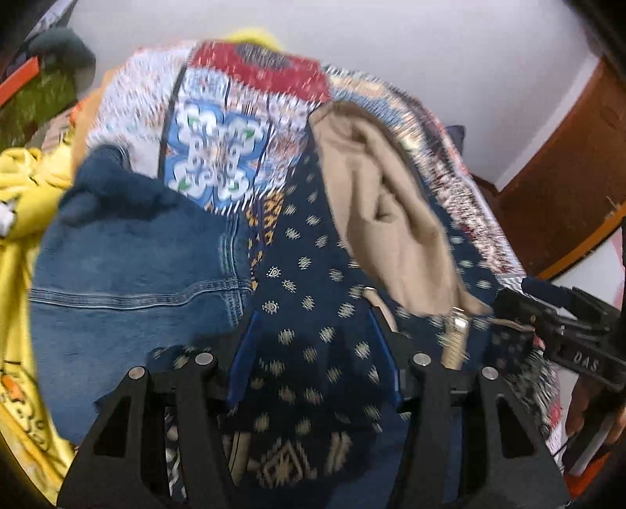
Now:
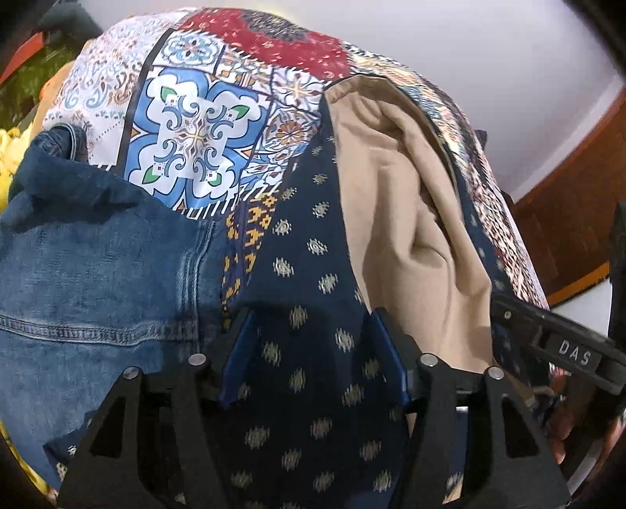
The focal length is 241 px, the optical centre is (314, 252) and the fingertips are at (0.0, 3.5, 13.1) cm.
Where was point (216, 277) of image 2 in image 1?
[245, 251]
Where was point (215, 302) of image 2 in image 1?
[246, 266]
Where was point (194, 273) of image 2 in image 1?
[230, 248]
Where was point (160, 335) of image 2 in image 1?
[211, 288]
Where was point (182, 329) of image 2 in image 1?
[226, 283]
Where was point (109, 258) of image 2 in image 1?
[159, 245]
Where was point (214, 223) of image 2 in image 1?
[238, 216]
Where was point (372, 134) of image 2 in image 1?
[345, 145]
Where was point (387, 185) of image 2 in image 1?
[357, 180]
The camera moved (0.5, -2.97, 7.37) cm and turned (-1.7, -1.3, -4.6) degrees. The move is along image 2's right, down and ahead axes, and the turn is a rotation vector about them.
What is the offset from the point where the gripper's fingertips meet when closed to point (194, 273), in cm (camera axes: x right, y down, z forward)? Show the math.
Match in image 1: (230, 248)
Lens distortion: too large to triangulate
Depth ≈ 14.1 cm
Right of the camera ≈ -7.7 cm
Down from the camera ≈ 1.4 cm
From the fingertips = (right, down, depth) - fingertips = (-7.7, 1.4, 14.1) - (0.0, 3.5, 13.1) = (-7.7, -2.1, 1.0) cm
Between the fingers? no
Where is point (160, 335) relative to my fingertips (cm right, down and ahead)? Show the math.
Match in image 1: (211, 288)
Lens distortion: too large to triangulate
Depth ≈ 11.3 cm
Right of the camera ≈ -8.9 cm
Down from the camera ≈ 4.9 cm
From the fingertips = (right, down, depth) - fingertips = (-8.9, 4.9, 11.3) - (0.0, 3.5, 13.1) = (-8.9, 1.4, -1.8) cm
Between the fingers? no
